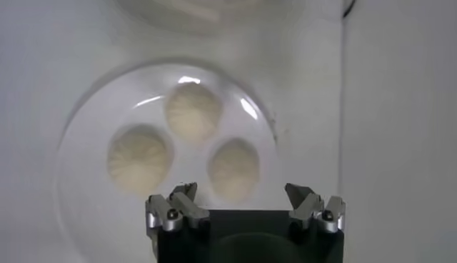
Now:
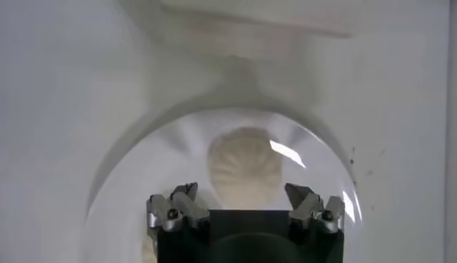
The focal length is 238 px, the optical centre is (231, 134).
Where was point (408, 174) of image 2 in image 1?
[315, 135]
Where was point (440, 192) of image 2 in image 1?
[338, 151]
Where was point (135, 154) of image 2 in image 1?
[106, 94]
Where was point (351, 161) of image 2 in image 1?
[273, 120]
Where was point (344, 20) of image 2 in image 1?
[270, 21]
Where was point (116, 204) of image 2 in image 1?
[86, 133]
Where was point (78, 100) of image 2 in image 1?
[62, 49]
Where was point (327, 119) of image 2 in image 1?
[256, 88]
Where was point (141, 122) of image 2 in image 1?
[113, 73]
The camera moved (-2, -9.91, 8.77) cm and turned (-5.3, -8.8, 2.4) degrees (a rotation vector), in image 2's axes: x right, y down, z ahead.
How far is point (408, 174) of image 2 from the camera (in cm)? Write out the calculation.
Same point in image 1: (315, 135)
Lens distortion: small
Corrected for the turn = (315, 135) rotated by (5.3, 8.8, -2.4) degrees = (359, 108)
Disparity in y = 108 − 174 = -66 px
Pixels from centre = 108 − 134 = -26 px
Depth = (focal length × move down − pixels from centre × move ahead) / disparity = (238 × (-9.91) − (-26) × 8.77) / (-66) = (-2358.58 − (-228.02)) / (-66) = -2130.56 / (-66) = 32.3 cm
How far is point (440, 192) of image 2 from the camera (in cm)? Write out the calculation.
Same point in image 1: (338, 151)
Lens distortion: small
Corrected for the turn = (338, 151) rotated by (5.3, 8.8, -2.4) degrees = (386, 124)
Disparity in y = 124 − 192 = -68 px
Pixels from centre = 124 − 134 = -10 px
Depth = (focal length × move down − pixels from centre × move ahead) / disparity = (238 × (-9.91) − (-10) × 8.77) / (-68) = (-2358.58 − (-87.7)) / (-68) = -2270.88 / (-68) = 33.4 cm
